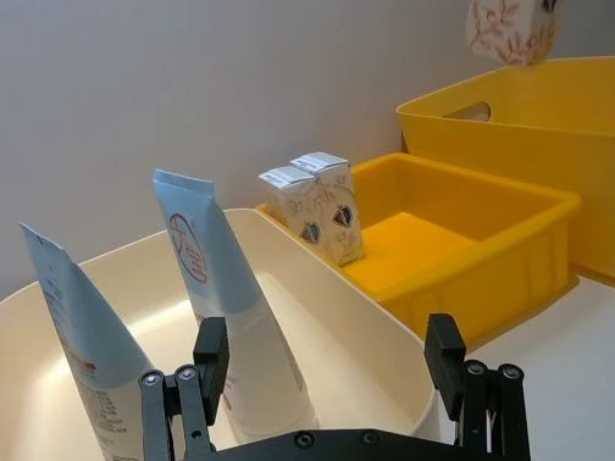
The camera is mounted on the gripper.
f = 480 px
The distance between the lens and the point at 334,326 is 33.3 centimeters.
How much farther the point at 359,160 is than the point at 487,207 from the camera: 11.6 centimeters.
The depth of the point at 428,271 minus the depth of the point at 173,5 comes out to -12.4 centimeters.
